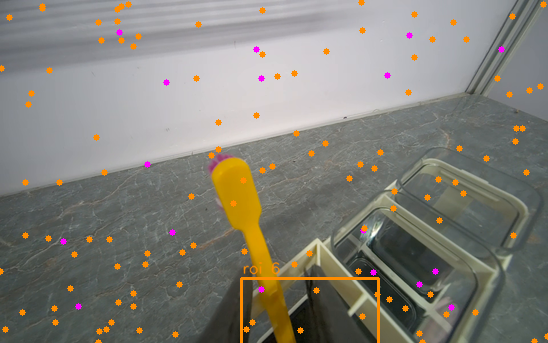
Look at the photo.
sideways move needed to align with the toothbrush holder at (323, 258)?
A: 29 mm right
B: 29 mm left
A
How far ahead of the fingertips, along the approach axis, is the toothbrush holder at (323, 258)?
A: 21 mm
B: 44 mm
A
